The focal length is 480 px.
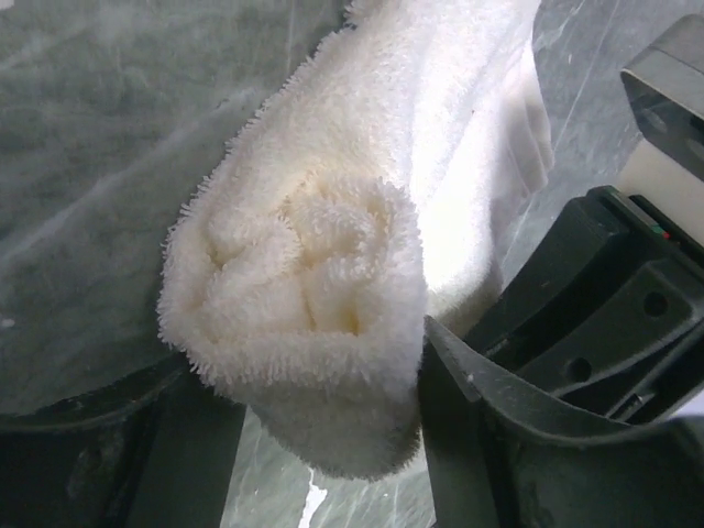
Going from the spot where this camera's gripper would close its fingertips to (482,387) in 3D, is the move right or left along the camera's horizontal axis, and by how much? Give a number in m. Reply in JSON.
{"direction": "right", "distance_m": 0.031}

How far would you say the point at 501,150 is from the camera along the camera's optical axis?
201 mm

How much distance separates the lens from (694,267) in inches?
5.77

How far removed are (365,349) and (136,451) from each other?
0.158ft

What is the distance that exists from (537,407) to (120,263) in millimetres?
97

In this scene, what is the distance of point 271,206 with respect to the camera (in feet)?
0.379

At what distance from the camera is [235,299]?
106mm

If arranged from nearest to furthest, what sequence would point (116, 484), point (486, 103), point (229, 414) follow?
point (116, 484) → point (229, 414) → point (486, 103)

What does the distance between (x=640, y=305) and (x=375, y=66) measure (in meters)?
0.109

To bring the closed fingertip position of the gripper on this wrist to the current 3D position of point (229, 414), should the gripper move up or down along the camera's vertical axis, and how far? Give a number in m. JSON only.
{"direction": "down", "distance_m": 0.020}

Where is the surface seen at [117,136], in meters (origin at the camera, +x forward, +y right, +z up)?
(0.104, -0.052, 0.028)

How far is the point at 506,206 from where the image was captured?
0.218 metres

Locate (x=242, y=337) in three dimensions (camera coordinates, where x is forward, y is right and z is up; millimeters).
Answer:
(105, -24, -16)

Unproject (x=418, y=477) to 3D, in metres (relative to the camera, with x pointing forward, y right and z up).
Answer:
(0.316, 0.044, -0.143)

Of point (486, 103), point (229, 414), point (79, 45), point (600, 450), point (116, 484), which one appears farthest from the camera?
point (486, 103)

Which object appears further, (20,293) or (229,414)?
(229,414)

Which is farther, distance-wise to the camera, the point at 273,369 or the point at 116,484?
the point at 273,369

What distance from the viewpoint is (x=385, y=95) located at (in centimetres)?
12.5

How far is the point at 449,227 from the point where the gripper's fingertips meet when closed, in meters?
0.064

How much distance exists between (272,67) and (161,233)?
0.053 m

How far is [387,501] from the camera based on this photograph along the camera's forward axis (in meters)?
0.292

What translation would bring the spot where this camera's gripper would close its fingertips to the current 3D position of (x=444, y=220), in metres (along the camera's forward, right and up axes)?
(0.031, 0.042, 0.035)

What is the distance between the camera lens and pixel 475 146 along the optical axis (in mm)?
186

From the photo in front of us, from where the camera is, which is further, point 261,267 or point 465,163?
point 465,163

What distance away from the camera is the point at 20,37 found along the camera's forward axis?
3.37 inches

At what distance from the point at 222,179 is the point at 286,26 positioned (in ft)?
0.145

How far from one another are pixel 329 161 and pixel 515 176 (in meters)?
0.126
